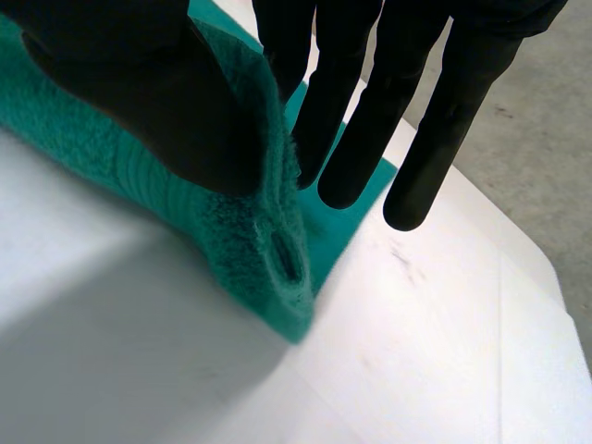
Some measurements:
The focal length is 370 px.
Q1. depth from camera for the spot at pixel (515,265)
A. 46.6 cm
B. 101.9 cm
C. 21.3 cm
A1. A.

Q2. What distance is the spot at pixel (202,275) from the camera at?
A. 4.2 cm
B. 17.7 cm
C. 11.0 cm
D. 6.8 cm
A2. B.

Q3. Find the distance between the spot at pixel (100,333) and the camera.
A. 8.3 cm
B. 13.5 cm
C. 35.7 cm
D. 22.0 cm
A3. B.

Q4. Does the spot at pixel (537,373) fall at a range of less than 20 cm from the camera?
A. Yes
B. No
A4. B.

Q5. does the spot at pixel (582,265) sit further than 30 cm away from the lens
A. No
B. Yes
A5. B.

